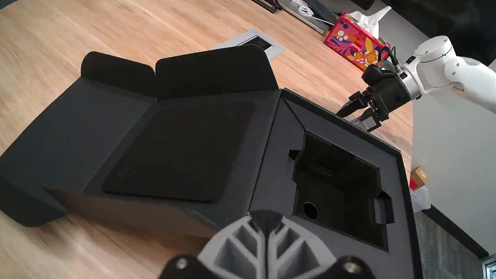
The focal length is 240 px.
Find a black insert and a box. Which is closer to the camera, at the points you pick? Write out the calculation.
Black insert: at (339, 195), depth ≈ 36.9 cm
Box: at (348, 40), depth ≈ 85.7 cm
Compare the depths: 36.9 < 85.7
Answer: black insert
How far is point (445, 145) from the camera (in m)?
1.381
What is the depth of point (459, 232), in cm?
173.4
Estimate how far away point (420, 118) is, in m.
1.354
